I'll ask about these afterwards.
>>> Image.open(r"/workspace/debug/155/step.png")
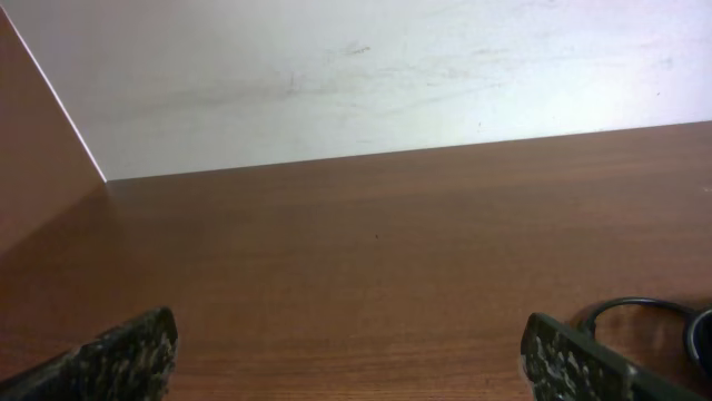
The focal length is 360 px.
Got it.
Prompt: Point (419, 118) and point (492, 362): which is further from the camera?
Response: point (419, 118)

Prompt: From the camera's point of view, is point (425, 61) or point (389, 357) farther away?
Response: point (425, 61)

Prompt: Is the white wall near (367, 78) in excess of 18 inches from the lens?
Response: yes

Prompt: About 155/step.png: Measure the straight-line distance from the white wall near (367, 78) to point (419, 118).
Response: approx. 4.2 inches

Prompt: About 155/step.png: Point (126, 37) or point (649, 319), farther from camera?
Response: point (126, 37)

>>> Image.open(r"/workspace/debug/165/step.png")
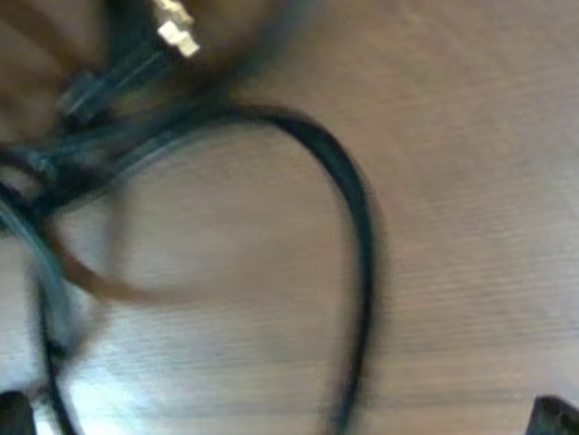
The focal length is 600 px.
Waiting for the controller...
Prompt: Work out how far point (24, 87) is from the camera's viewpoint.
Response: approx. 6.5 inches

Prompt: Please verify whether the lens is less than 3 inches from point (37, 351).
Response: no

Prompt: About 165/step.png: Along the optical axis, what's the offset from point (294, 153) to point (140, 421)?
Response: approx. 1.9 inches

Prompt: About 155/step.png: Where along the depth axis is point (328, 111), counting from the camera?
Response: approx. 23.5 inches

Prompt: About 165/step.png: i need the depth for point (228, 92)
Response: approx. 6.1 inches

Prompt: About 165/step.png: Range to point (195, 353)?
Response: approx. 7.5 inches

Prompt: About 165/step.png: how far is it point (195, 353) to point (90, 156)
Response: approx. 2.8 inches

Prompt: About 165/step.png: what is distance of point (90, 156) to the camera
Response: approx. 6.7 inches

